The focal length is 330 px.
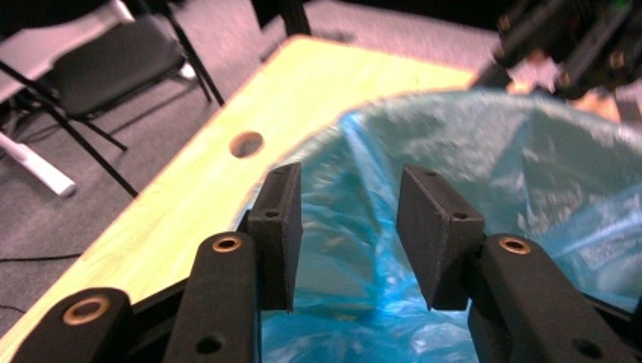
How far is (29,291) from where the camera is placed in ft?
3.588

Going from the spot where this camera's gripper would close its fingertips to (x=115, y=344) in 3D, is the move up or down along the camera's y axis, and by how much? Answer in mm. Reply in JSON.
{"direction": "down", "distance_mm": 18}

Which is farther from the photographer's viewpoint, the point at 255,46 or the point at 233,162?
the point at 255,46

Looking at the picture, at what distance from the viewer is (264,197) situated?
0.085 metres

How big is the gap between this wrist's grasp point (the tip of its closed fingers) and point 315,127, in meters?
0.354

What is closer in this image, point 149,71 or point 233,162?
point 233,162

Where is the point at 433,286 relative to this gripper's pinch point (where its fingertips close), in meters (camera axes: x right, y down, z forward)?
(0.018, 0.018, -0.034)

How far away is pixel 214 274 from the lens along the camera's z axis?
61 millimetres

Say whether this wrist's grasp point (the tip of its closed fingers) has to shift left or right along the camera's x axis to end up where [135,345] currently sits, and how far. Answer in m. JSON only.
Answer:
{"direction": "left", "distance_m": 0.043}

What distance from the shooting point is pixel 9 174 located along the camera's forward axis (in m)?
1.447

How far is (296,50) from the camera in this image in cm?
57.1

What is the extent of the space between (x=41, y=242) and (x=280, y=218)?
1536 mm

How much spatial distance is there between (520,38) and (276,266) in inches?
8.53

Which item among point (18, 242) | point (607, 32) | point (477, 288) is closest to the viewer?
point (477, 288)

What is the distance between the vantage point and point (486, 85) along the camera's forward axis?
0.221m

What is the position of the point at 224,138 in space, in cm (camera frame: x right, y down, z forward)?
(-13.9, -6.3, 47.6)

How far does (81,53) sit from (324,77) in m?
0.962

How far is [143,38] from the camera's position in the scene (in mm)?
1031

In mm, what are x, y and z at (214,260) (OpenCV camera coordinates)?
(-21, 16, 65)

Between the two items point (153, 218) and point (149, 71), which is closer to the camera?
point (153, 218)

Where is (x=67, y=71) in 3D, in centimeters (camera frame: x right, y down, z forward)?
(-77.1, -33.5, 99.0)

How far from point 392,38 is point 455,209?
5.247 feet

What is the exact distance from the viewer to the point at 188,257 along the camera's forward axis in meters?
0.374

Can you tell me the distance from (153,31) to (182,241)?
0.941 metres

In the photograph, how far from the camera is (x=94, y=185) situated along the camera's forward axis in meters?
1.326

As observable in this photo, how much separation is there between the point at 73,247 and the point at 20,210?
37.4 centimetres

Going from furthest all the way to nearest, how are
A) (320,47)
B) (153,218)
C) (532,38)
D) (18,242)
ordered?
(18,242) > (320,47) > (153,218) > (532,38)
